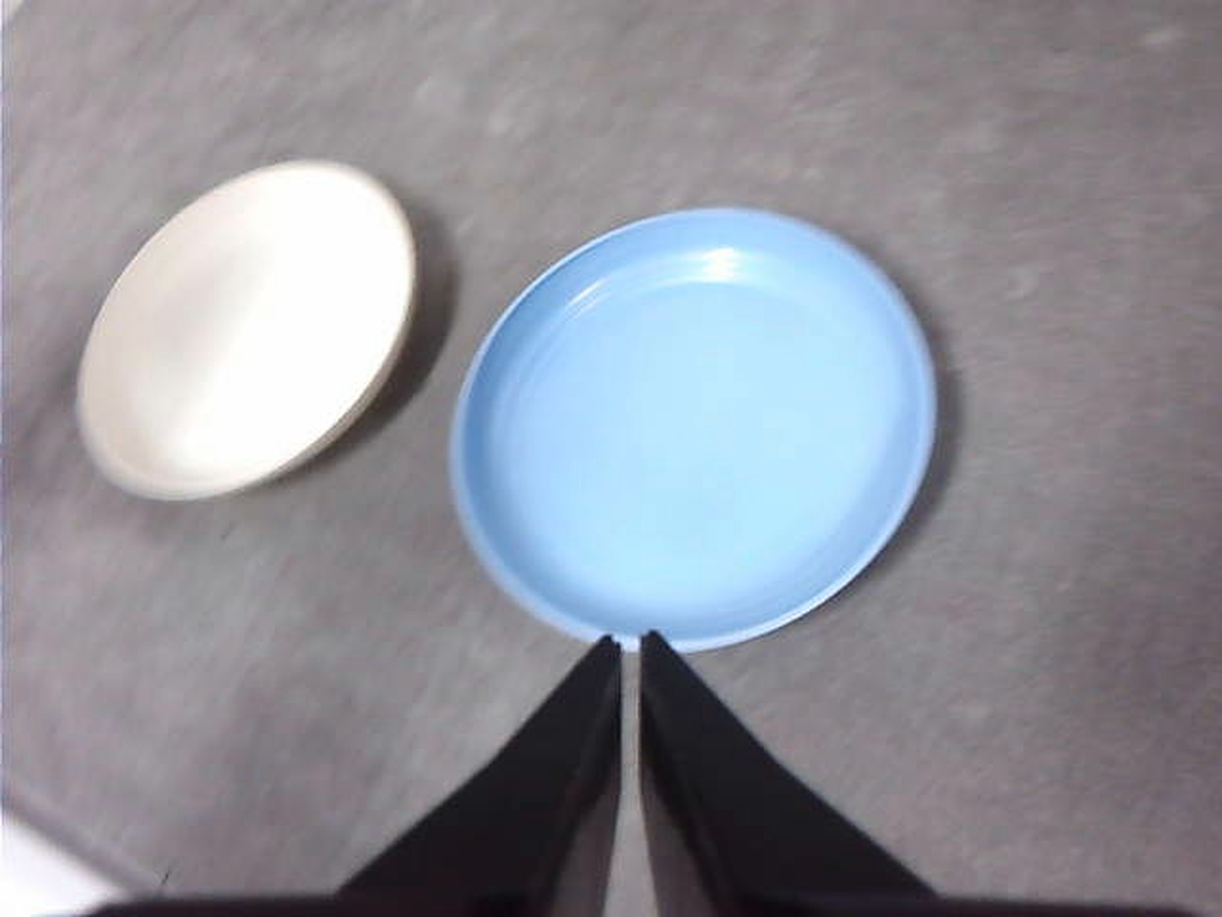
[request] For my lab report, what is the width of the blue plate near [695, 421]? Use a full sentence.
[reply] Edge to edge, the blue plate near [695, 421] spans 19.9 cm.
[request] The blue plate near [695, 421] from the white plate near [247, 327], distance? Use a full sentence.
[reply] In the real scene, the blue plate near [695, 421] and the white plate near [247, 327] are separated by 26.7 cm, point to point.
